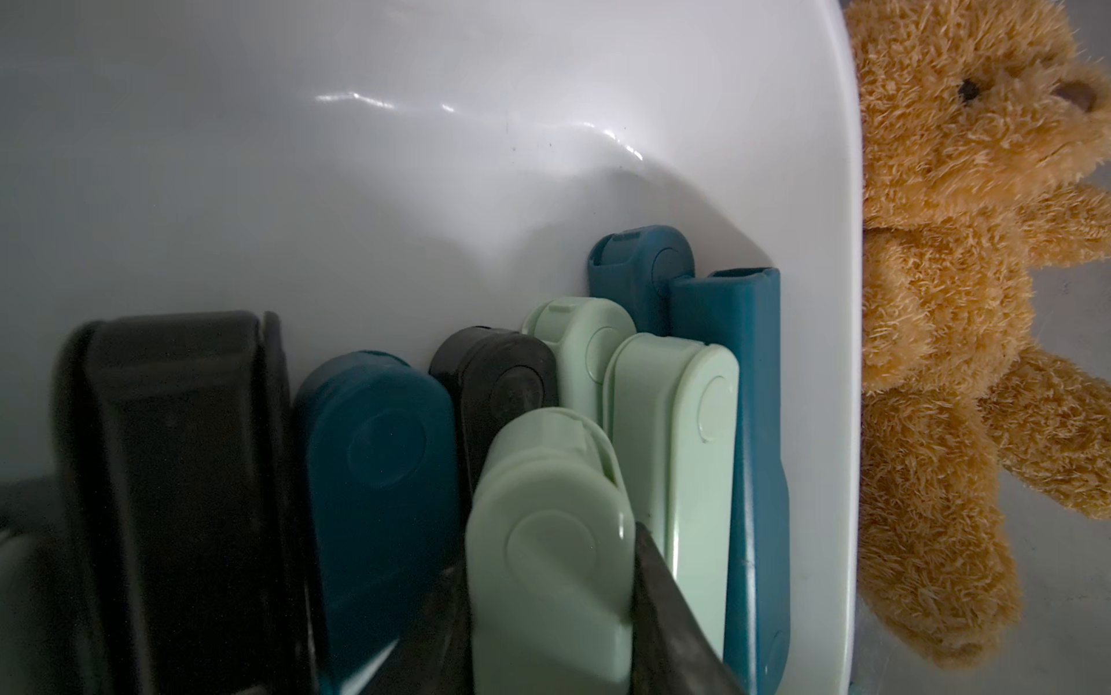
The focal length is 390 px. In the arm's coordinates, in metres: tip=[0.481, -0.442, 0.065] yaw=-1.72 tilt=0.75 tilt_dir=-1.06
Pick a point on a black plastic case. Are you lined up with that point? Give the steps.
Black plastic case: at (493, 380)
Spot straight below the gripper: (555, 552)
Error right in the picture ≈ -0.012 m
Error up in the picture ≈ 0.040 m
Picture right, in the arm's axes = (cos(yaw), sin(yaw)) = (cos(-1.72), sin(-1.72)) = (-0.149, -0.989)
Picture up, in the arm's axes = (-sin(yaw), cos(yaw)) = (0.989, -0.149)
Move = error right × picture right + error up × picture up = -0.012 × (-0.149, -0.989) + 0.040 × (0.989, -0.149) = (0.041, 0.006) m
New position = tip + move = (0.481, -0.442) + (0.041, 0.006) = (0.522, -0.436) m
Length of the move = √(0.041² + 0.006²) = 0.041 m
Lined up (within 0.02 m)? 0.041 ≥ 0.02, so no
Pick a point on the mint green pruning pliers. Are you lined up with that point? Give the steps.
Mint green pruning pliers: at (550, 542)
Spot straight below the gripper: (555, 552)
Error right in the picture ≈ -0.016 m
Error up in the picture ≈ 0.016 m
Picture right, in the arm's axes = (cos(yaw), sin(yaw)) = (cos(-1.72), sin(-1.72)) = (-0.149, -0.989)
Picture up, in the arm's axes = (-sin(yaw), cos(yaw)) = (0.989, -0.149)
Move = error right × picture right + error up × picture up = -0.016 × (-0.149, -0.989) + 0.016 × (0.989, -0.149) = (0.018, 0.013) m
New position = tip + move = (0.481, -0.442) + (0.018, 0.013) = (0.499, -0.429) m
Length of the move = √(0.018² + 0.013²) = 0.022 m
Lined up (within 0.02 m)? 0.022 ≥ 0.02, so no
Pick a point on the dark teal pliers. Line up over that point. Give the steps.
Dark teal pliers: at (379, 445)
Spot straight below the gripper: (555, 552)
Error right in the picture ≈ -0.038 m
Error up in the picture ≈ 0.030 m
Picture right, in the arm's axes = (cos(yaw), sin(yaw)) = (cos(-1.72), sin(-1.72)) = (-0.149, -0.989)
Picture up, in the arm's axes = (-sin(yaw), cos(yaw)) = (0.989, -0.149)
Move = error right × picture right + error up × picture up = -0.038 × (-0.149, -0.989) + 0.030 × (0.989, -0.149) = (0.035, 0.033) m
New position = tip + move = (0.481, -0.442) + (0.035, 0.033) = (0.516, -0.409) m
Length of the move = √(0.035² + 0.033²) = 0.048 m
Lined up before moving (within 0.02 m)? 0.048 ≥ 0.02, so no
